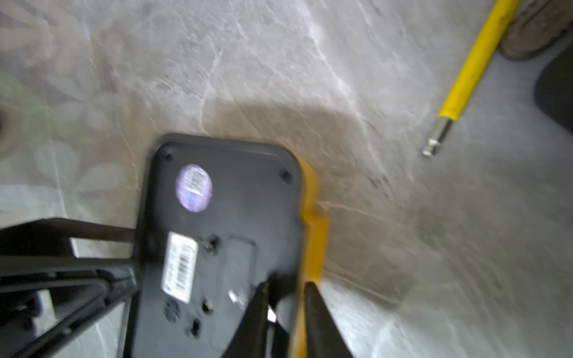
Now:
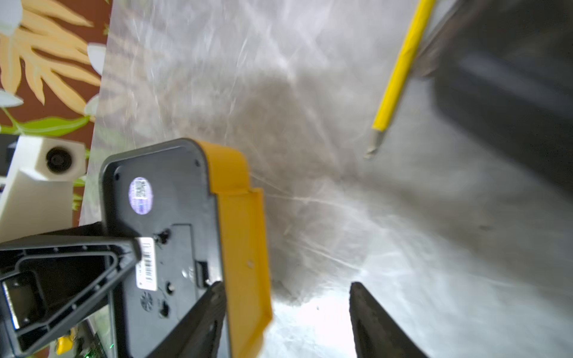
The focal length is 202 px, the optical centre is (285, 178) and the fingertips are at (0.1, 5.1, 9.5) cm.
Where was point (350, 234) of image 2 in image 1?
[389, 256]
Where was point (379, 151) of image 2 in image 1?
[442, 149]
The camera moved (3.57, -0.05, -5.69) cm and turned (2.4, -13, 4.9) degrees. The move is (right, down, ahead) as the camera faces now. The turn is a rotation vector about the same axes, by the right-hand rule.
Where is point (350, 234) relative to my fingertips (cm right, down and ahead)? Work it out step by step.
In image 1: (389, 256)
Lens distortion: small
Without the rotation = (389, 256) rotated by (-2.4, 13, -4.9) degrees = (467, 267)
Parallax in x = 467 - 350 = 117 px
Pixels from centre = 467 - 285 = 182 px
Depth = (focal length × move right - pixels from centre × move ahead) / parallax = (202 × 3.57 - 182 × (-5.69)) / 117 = (721.14 - (-1035.58)) / 117 = 1756.72 / 117 = 15.0 cm
Right of the camera ≈ 4.8 cm
Down from the camera ≈ 3.9 cm
From the fingertips = (right, down, depth) - fingertips = (4.8, 3.9, 15.0) - (0.1, 5.1, 9.5) = (4.7, -1.2, 5.5) cm
If I closed now, would that point be between the fingertips? no
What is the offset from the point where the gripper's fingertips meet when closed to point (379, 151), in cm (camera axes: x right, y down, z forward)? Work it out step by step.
In image 1: (442, 149)
Lens distortion: small
Without the rotation = (442, 149) rotated by (-2.4, 13, -4.9) degrees = (527, 133)
Parallax in x = 527 - 379 = 148 px
Pixels from centre = 527 - 285 = 242 px
Depth = (focal length × move right - pixels from centre × move ahead) / parallax = (202 × 3.57 - 242 × (-5.69)) / 148 = (721.14 - (-1376.98)) / 148 = 2098.12 / 148 = 14.2 cm
Right of the camera = (x - centre x) × depth / focal length = (379 - 285) × 14.2 / 202 = 6.6 cm
Down from the camera = (y - centre y) × depth / focal length = (151 - 178) × 14.2 / 202 = -1.9 cm
From the fingertips = (right, down, depth) - fingertips = (6.6, -1.9, 14.2) - (0.1, 5.1, 9.5) = (6.5, -7.0, 4.7) cm
If I closed now, would that point be between the fingertips? no
